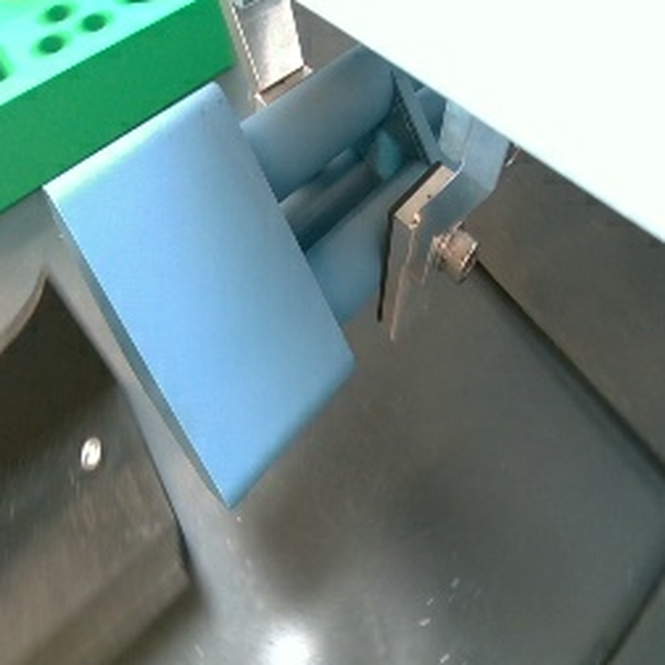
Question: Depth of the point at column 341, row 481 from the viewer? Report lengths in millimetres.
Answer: 208 mm

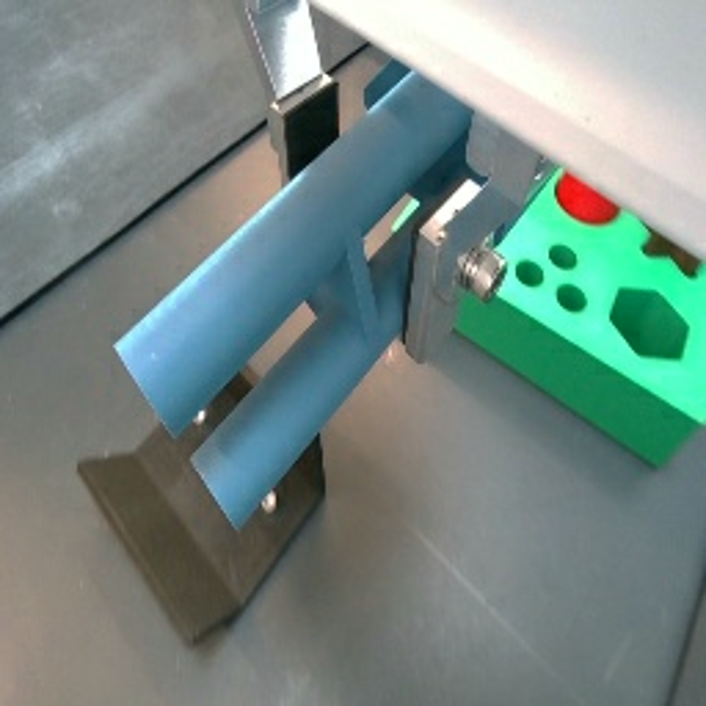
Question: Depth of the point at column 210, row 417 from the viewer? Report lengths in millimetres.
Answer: 320 mm

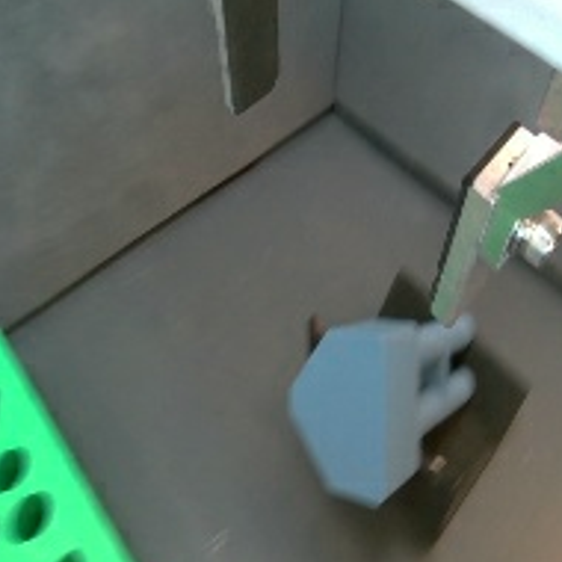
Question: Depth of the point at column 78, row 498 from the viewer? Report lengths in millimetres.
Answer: 286 mm

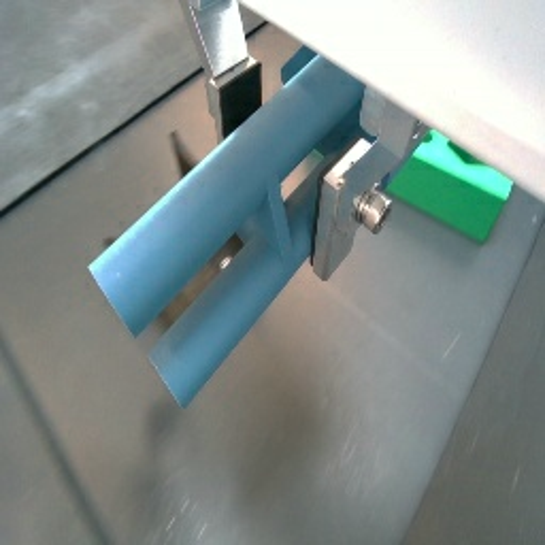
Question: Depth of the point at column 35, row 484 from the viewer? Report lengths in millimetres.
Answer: 244 mm

